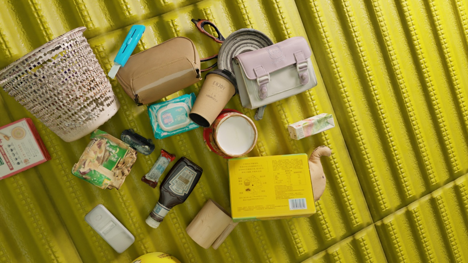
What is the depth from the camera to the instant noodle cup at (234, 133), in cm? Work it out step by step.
Edge pixels: (203, 133), (257, 133)
Real size parallel to the image plane ≈ 14.2 cm
Size in pixels = 257 - 203 = 54 px
Focal length ≈ 340 px
Depth = focal length × real size / size in pixels = 340 × 14.2 / 54 = 89.4 cm
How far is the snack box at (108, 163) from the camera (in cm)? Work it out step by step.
Edge pixels: (118, 138), (93, 184)
Real size parallel to the image plane ≈ 12.6 cm
Size in pixels = √((118 - 93)² + (184 - 138)²) = 52 px
Depth = focal length × real size / size in pixels = 340 × 12.6 / 52 = 82.4 cm
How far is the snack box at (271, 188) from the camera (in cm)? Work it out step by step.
Edge pixels: (229, 192), (312, 186)
Real size parallel to the image plane ≈ 21.3 cm
Size in pixels = √((312 - 229)² + (192 - 186)²) = 83 px
Depth = focal length × real size / size in pixels = 340 × 21.3 / 83 = 87.3 cm
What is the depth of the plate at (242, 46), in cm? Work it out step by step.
Edge pixels: (218, 68), (260, 31)
Real size parallel to the image plane ≈ 15.3 cm
Size in pixels = √((260 - 218)² + (68 - 31)²) = 56 px
Depth = focal length × real size / size in pixels = 340 × 15.3 / 56 = 92.9 cm
